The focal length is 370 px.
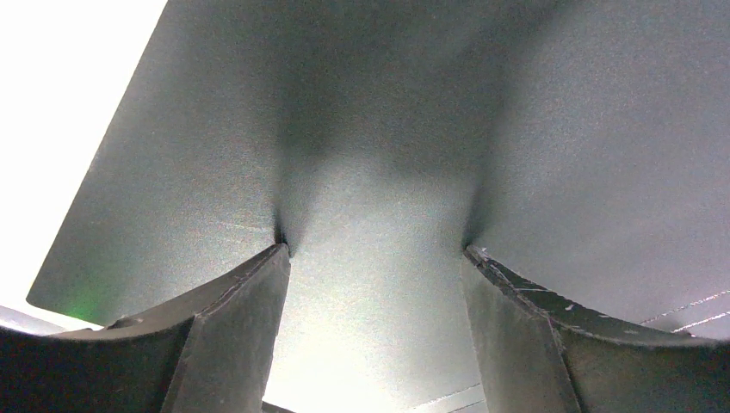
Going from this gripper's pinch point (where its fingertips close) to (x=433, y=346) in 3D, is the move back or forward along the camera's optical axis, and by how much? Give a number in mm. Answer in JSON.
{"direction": "forward", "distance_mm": 56}

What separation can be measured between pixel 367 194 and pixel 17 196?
12.6 centimetres

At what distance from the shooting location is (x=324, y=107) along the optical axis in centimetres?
10.8

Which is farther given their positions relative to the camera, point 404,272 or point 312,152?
point 404,272

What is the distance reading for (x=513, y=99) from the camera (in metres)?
0.10

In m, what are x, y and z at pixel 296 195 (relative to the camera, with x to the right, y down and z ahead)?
(-0.026, -0.004, 0.131)

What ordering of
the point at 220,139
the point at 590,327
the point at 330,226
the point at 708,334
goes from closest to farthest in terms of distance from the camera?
the point at 590,327, the point at 220,139, the point at 330,226, the point at 708,334

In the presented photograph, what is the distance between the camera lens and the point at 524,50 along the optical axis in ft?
0.32

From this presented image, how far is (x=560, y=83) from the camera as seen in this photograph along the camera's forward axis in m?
0.10

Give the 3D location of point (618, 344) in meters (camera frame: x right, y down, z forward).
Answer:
(0.035, 0.020, 0.053)

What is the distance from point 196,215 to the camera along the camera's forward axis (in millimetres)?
138

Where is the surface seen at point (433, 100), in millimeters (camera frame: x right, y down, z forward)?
(18, -30, 106)

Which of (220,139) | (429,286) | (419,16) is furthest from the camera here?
(429,286)

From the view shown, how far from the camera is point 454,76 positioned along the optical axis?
101 millimetres

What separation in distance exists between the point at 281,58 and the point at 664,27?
0.10 meters

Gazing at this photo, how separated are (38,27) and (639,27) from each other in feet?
0.50

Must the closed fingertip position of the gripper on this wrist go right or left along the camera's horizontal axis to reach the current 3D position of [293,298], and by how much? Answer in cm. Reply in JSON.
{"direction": "left", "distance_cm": 3.7}

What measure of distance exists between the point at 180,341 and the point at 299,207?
0.07 metres

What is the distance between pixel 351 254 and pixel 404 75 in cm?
7.7

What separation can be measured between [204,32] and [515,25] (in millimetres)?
78

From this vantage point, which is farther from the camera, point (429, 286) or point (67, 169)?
point (429, 286)

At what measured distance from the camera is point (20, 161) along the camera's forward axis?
12.2 centimetres

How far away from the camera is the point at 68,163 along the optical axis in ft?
0.40

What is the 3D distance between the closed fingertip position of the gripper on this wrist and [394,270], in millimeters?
16

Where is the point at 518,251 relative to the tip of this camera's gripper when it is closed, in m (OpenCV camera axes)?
(0.060, -0.001, 0.001)

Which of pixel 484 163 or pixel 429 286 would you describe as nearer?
pixel 484 163

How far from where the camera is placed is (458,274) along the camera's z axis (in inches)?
6.34
